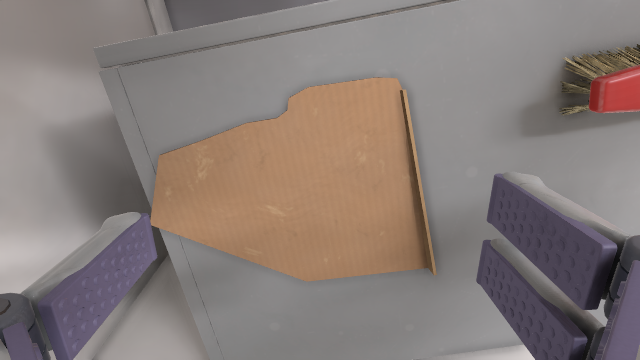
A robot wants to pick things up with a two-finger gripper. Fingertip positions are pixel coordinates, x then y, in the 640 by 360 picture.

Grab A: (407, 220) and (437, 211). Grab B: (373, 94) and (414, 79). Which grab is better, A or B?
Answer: A

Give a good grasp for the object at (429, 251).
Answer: [[405, 191], [432, 185]]

